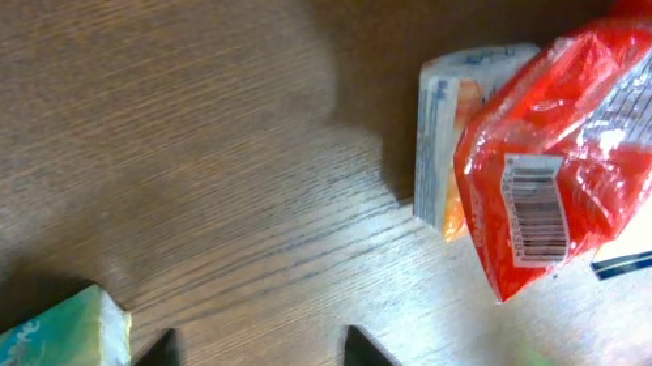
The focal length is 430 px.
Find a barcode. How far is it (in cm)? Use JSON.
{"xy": [529, 177], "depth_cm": 16.1}
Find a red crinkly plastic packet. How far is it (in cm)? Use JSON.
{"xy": [561, 152], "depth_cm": 16.1}
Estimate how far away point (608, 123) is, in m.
0.16
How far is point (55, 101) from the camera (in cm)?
14.2
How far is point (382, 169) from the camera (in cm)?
19.8
